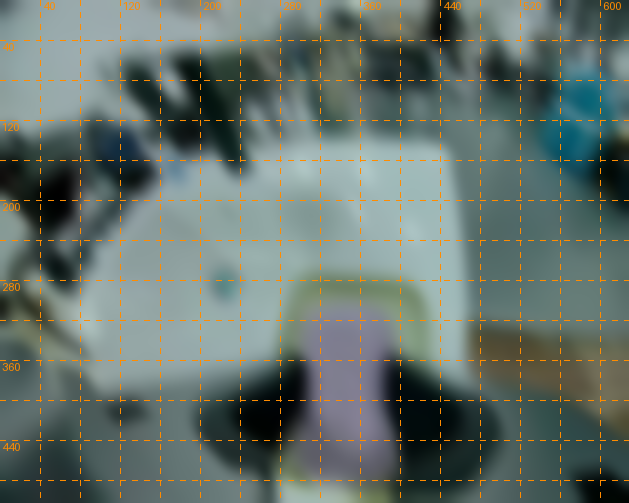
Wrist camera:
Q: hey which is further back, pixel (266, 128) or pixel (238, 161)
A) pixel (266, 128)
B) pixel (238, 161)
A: A
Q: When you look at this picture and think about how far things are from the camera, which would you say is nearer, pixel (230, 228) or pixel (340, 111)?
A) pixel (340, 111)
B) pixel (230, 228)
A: B
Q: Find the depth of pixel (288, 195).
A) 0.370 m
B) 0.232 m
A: B
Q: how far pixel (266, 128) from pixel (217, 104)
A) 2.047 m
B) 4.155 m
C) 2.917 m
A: A
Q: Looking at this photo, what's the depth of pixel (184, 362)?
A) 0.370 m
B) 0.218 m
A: B
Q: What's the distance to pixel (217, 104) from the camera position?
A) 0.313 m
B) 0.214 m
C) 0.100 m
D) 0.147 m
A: B
